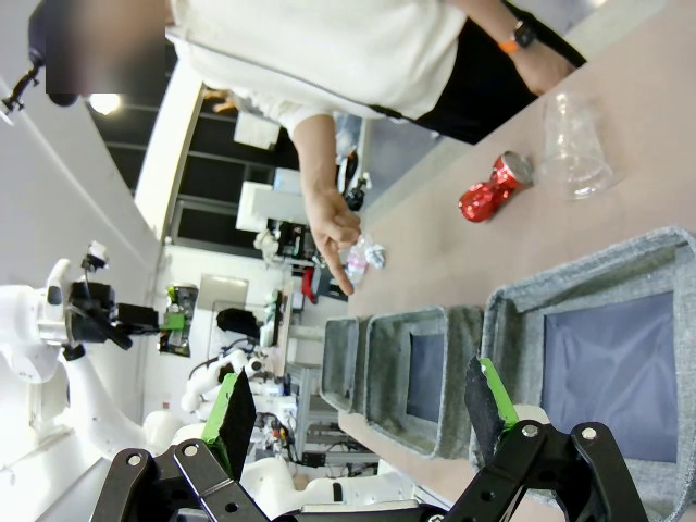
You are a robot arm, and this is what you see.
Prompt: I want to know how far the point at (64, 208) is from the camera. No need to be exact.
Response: 240 centimetres

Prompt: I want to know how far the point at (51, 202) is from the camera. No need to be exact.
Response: 219 centimetres

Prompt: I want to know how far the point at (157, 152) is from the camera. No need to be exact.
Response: 502 centimetres

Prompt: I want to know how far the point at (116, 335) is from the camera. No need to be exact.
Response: 53 centimetres

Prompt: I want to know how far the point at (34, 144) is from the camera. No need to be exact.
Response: 183 centimetres

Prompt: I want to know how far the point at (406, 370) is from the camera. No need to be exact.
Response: 76 centimetres

